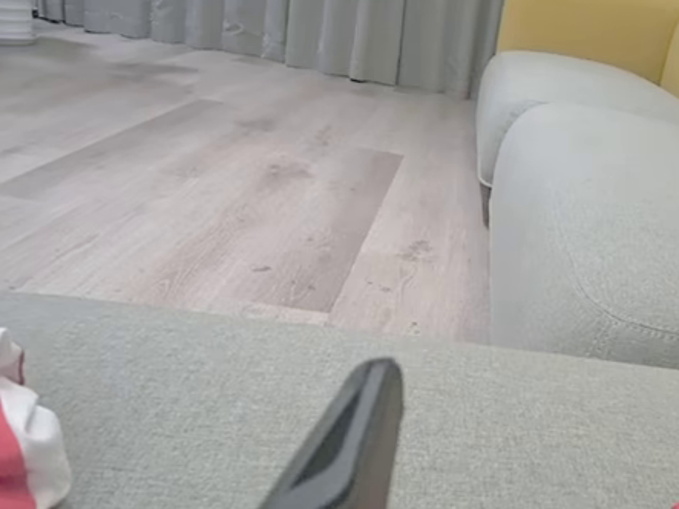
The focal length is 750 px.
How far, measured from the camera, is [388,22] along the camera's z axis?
3621 millimetres

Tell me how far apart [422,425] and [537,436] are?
53 millimetres

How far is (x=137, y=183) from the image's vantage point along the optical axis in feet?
6.049

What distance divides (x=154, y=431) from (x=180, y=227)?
131.7cm

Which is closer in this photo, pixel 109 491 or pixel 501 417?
pixel 109 491

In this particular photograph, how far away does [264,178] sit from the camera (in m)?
1.989

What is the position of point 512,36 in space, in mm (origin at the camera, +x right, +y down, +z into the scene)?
(635, -813, 2782)

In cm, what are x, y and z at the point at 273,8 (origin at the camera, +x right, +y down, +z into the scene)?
(-27.4, -112.0, 371.8)

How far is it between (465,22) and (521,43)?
867 mm

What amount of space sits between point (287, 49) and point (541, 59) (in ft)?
5.358

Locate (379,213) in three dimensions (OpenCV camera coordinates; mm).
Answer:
(98, -96, 1836)

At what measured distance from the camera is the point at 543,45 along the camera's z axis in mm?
2737

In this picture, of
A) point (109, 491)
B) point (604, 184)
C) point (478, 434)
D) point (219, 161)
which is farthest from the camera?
point (219, 161)

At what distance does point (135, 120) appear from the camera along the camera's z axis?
7.811ft

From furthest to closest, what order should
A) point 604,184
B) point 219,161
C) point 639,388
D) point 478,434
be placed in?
point 219,161, point 604,184, point 639,388, point 478,434

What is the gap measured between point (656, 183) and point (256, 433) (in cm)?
74.5

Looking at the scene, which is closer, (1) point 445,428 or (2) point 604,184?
(1) point 445,428

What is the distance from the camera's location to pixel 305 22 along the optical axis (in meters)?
3.704

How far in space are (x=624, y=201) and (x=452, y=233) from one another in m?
0.942

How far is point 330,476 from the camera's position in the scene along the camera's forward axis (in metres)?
0.087

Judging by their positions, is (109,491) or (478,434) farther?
(478,434)

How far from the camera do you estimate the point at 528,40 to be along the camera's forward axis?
275.3cm

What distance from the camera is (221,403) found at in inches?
13.71
